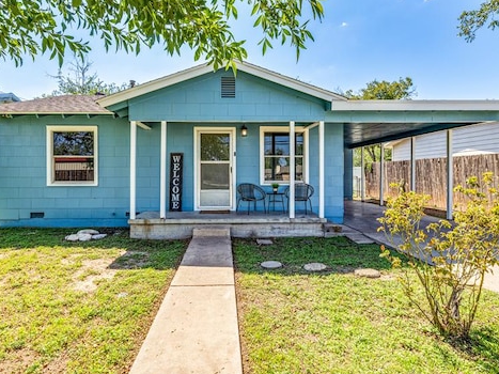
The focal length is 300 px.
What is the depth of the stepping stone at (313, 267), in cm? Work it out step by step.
Edges: (302, 267), (328, 267)
True size ≈ 38.2 cm
Apparent size = 328 − 302 = 26 px
Depth = focal length × true size / apparent size = 300 × 38.2 / 26 = 440.8 cm
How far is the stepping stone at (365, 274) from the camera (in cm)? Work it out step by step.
Edges: (354, 271), (381, 274)
True size ≈ 38.4 cm
Apparent size = √((381 − 354)² + (274 − 271)²) = 27 px
Depth = focal length × true size / apparent size = 300 × 38.4 / 27 = 426.7 cm
